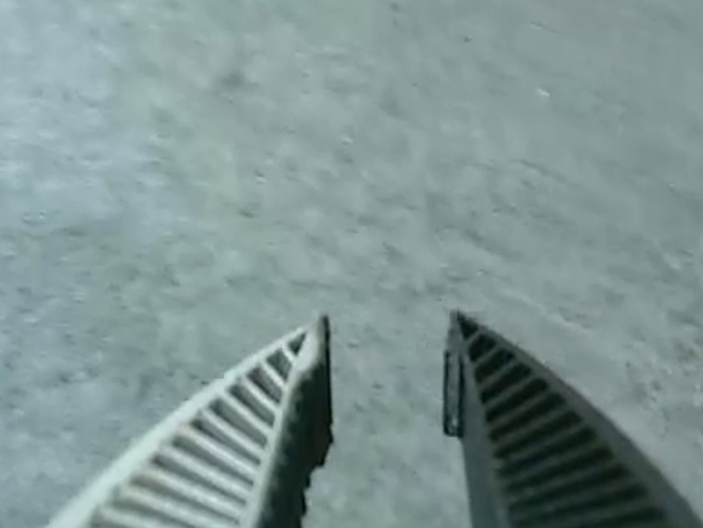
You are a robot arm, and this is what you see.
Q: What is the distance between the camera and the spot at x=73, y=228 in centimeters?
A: Approx. 24.3 centimeters.
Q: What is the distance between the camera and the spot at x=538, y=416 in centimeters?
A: Approx. 11.2 centimeters.
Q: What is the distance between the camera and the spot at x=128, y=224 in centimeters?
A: Approx. 24.5 centimeters.
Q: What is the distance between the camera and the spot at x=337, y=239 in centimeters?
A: Approx. 24.6 centimeters.
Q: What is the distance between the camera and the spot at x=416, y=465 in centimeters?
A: Approx. 20.7 centimeters.
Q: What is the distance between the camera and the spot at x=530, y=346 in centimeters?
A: Approx. 22.9 centimeters.
